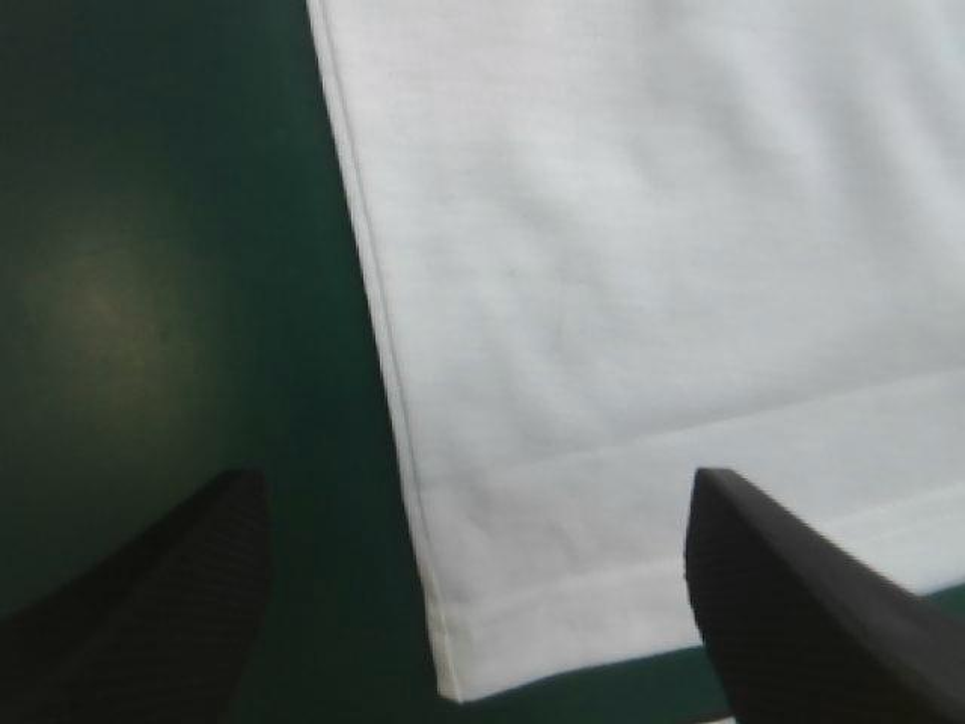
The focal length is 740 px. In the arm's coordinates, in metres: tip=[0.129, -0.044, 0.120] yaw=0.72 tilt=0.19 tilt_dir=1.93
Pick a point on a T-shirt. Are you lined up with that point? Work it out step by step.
T-shirt: pixel (664, 272)
Where the gripper would land: (467, 426)
Error right in the picture ≈ 0.047 m
Error up in the picture ≈ 0.032 m
Picture right, in the arm's axes = (cos(yaw), sin(yaw)) = (cos(0.72), sin(0.72)) = (0.752, 0.659)
Picture up, in the arm's axes = (-sin(yaw), cos(yaw)) = (-0.659, 0.752)
Move = error right · picture right + error up · picture up = 0.047 · (0.752, 0.659) + 0.032 · (-0.659, 0.752) = (0.014, 0.055) m
Goal = tip + move = (0.129, -0.044) + (0.014, 0.055) = (0.143, 0.011) m
Length of the move = √(0.014² + 0.055²) = 0.057 m
Lined up (within 0.02 m)? 0.057 ≥ 0.02, so no
